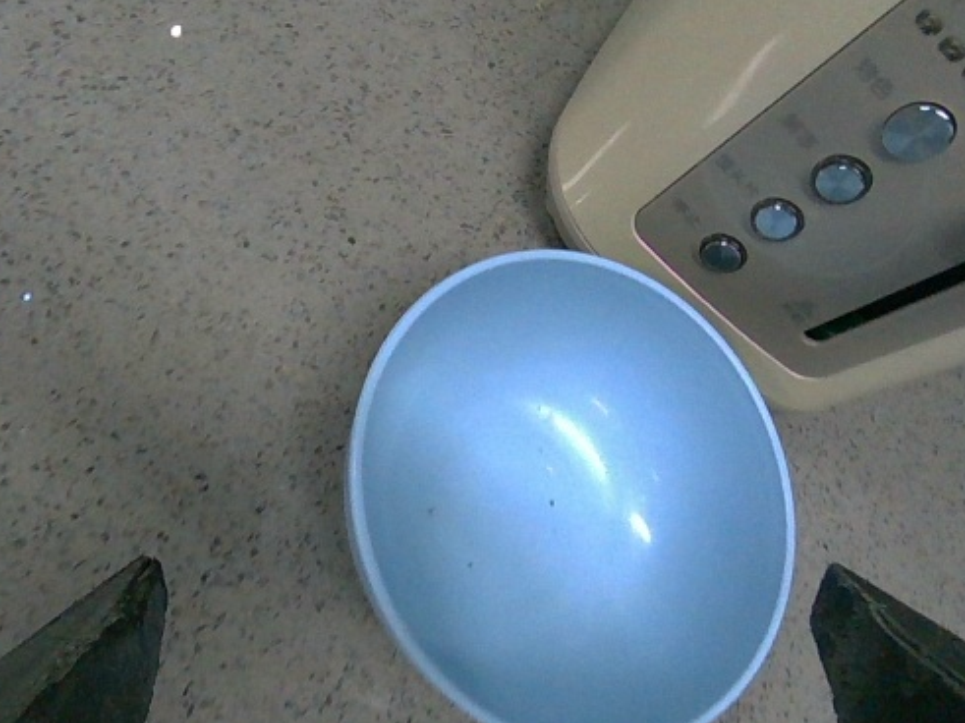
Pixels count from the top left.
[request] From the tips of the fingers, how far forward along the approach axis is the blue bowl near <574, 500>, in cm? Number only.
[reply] 14.0
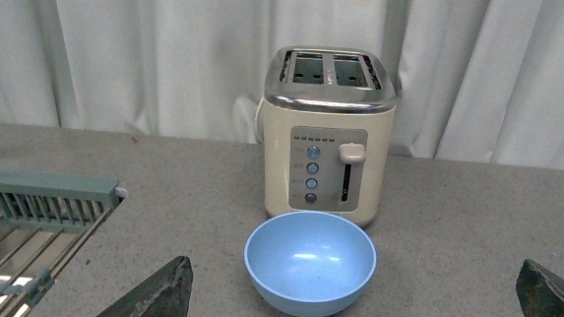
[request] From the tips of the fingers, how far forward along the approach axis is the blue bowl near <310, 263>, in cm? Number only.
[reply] 28.3
